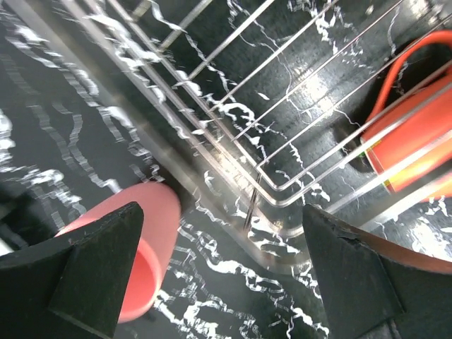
- Is the orange mug @ <431, 123>'s center x pixel coordinate greater than the pink cup @ <157, 200>'s?
(A) yes
(B) no
- (A)
- Of the gripper's left or right sides in the wrist camera view, which one lacks the pink cup @ <157, 200>?
(A) left
(B) right
- (B)
- Which of the orange mug @ <431, 123> or the pink cup @ <157, 200> would a wiper moving downward from the image's top border reach sooner?
(A) the orange mug
(B) the pink cup
- (A)
- Scanning this image right to left, as in Arabic, would you reach the orange mug @ <431, 123> before or after the centre?
(A) after
(B) before
- (B)
- Which is nearer to bumping into the top border of the picture: the orange mug @ <431, 123> or the pink cup @ <157, 200>?
(A) the orange mug
(B) the pink cup
- (A)
